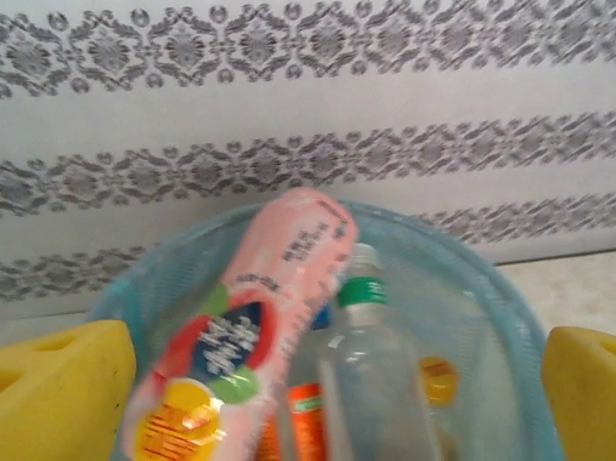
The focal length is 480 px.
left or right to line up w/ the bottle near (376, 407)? right
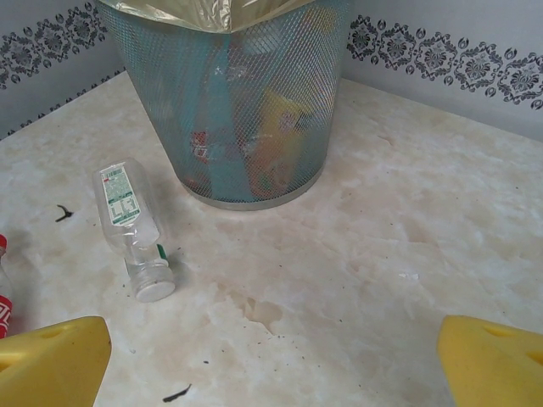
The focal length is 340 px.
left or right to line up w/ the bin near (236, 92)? left
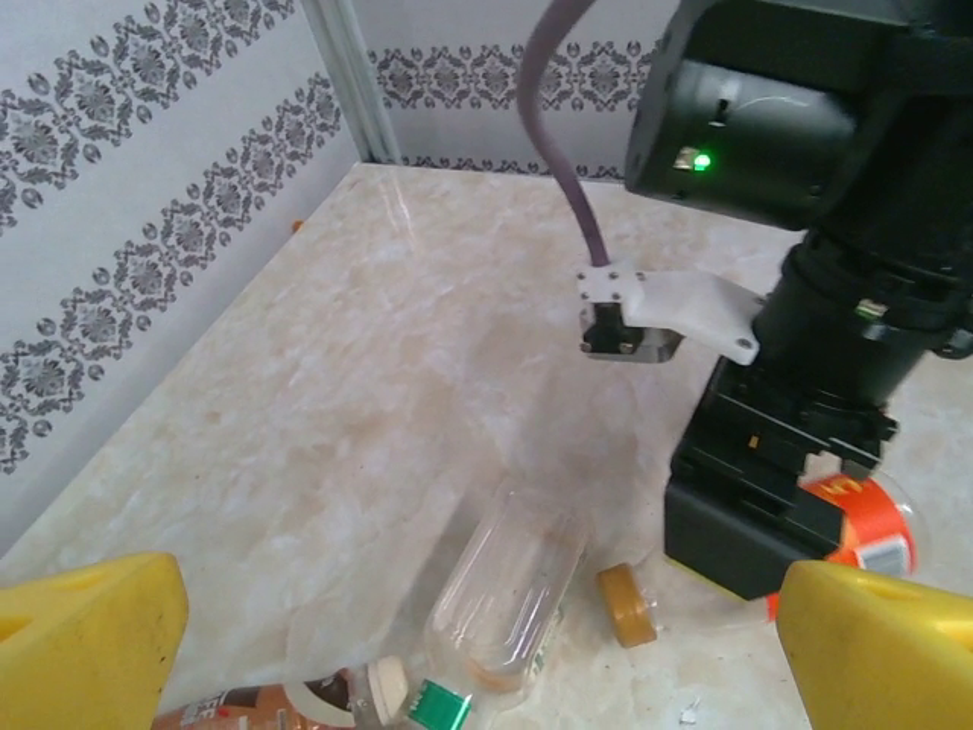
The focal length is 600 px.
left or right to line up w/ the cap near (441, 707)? left
